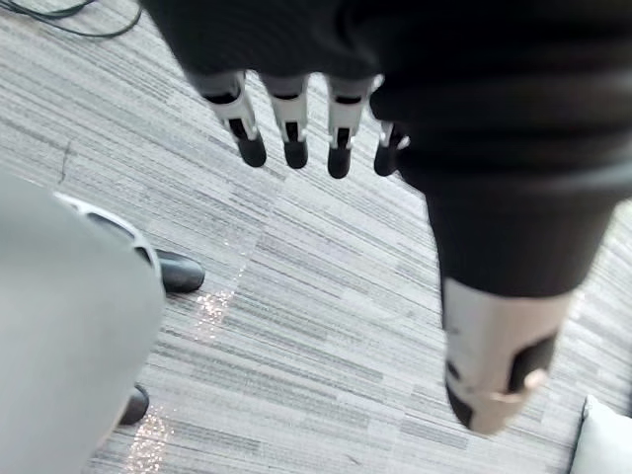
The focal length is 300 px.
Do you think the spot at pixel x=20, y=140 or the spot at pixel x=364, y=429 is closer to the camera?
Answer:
the spot at pixel x=20, y=140
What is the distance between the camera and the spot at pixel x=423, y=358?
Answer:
69 cm
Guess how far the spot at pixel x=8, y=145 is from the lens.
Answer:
48 cm
